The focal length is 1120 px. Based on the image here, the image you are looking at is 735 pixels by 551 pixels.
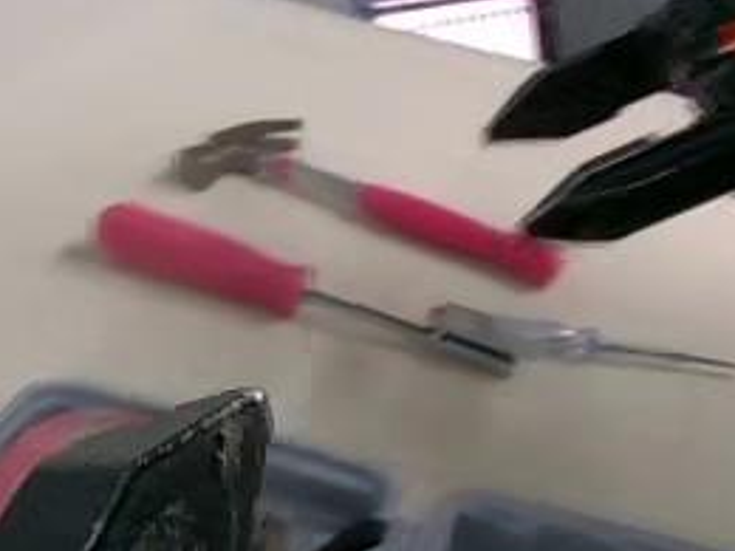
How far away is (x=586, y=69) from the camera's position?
0.38m

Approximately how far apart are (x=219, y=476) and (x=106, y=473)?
0.060 ft

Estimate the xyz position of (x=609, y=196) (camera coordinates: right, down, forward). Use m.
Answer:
(0.076, -0.025, 0.345)

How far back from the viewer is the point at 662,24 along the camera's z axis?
0.36 m

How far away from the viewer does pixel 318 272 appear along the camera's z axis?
0.47m

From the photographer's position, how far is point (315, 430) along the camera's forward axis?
380 mm

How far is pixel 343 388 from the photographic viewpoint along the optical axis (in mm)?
404

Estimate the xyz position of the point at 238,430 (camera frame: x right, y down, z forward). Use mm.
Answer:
(-11, 14, 100)

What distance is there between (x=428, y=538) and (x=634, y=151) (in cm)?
13.9

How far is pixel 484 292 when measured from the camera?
1.544ft

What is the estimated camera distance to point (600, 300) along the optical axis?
474 mm

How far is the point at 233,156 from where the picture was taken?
0.53 meters

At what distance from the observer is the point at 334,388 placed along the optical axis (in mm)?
403

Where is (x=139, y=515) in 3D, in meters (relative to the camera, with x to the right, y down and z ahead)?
(-0.015, 0.016, 0.076)
